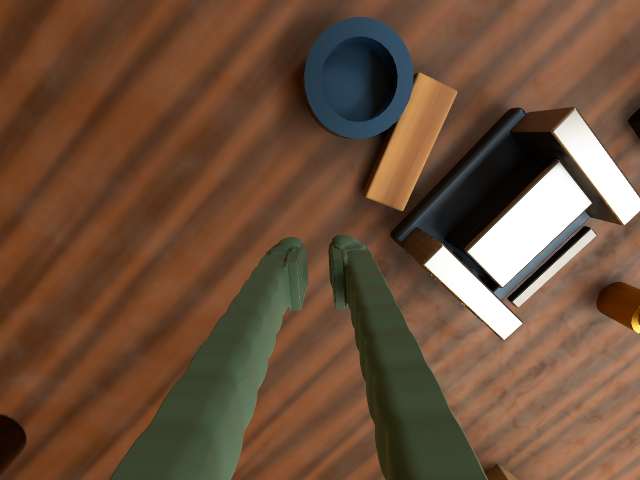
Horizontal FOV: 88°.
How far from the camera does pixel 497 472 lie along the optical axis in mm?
533

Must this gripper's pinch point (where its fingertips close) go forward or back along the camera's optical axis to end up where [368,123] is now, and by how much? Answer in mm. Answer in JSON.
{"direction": "forward", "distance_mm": 102}

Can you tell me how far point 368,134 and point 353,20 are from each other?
0.335 ft

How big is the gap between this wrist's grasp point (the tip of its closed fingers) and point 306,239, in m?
0.168

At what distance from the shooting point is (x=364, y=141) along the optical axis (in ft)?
1.226

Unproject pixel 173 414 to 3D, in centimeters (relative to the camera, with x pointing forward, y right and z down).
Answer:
(8.7, -3.9, 4.6)

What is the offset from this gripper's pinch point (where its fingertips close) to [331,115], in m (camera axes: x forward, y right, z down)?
(0.096, 0.013, -0.142)

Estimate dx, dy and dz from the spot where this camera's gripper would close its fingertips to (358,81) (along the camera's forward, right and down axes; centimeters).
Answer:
(11.5, 4.2, -18.4)

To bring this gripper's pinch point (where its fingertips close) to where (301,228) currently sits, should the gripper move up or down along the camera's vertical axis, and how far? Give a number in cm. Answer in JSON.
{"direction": "up", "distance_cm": 3.2}

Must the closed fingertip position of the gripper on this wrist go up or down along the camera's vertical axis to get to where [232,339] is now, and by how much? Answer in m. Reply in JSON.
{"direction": "down", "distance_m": 0.018}

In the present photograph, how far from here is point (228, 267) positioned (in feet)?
1.310

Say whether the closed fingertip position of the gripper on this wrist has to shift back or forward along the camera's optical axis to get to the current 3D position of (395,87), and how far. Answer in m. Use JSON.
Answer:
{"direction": "forward", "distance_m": 0.099}

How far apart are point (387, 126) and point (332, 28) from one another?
103 mm

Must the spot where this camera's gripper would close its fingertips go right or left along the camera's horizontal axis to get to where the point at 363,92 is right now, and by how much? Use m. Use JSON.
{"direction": "right", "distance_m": 0.047}

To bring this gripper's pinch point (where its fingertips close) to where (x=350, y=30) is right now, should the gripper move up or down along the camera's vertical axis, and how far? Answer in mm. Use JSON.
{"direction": "up", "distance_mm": 214}

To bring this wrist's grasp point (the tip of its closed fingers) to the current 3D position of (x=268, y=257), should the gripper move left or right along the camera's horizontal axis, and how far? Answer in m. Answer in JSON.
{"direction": "left", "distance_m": 0.032}

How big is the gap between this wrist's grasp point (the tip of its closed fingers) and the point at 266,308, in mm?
89

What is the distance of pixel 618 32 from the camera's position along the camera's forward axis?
0.368 metres

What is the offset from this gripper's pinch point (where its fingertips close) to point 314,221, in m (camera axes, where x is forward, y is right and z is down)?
(0.161, -0.005, -0.040)

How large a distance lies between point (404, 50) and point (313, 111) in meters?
0.104
